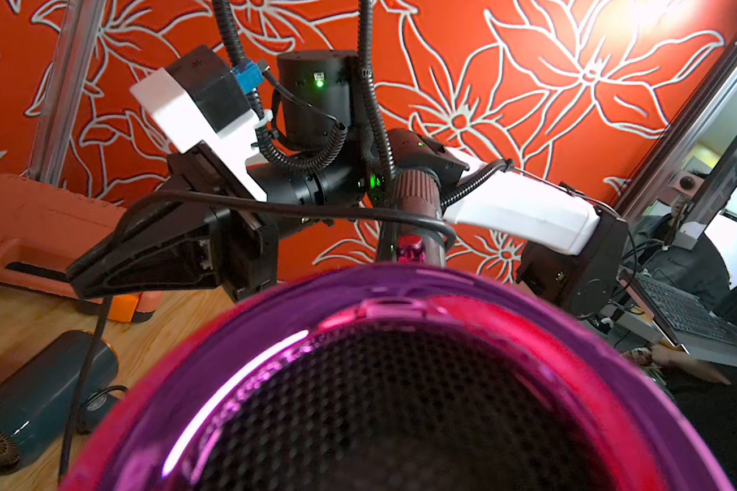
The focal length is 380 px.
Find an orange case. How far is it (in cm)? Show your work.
Position in the image: (21, 223)
Opposite edges: (4, 282), (21, 177)
Size in the image = sqrt((21 - 4)**2 + (282 - 177)**2) = 106 px
True size ~ 15.5 cm
Distance = focal length * true size / size in the image = 380 * 15.5 / 106 = 55.6 cm
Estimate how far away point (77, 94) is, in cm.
69.4
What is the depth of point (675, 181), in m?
0.772
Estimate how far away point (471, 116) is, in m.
0.747
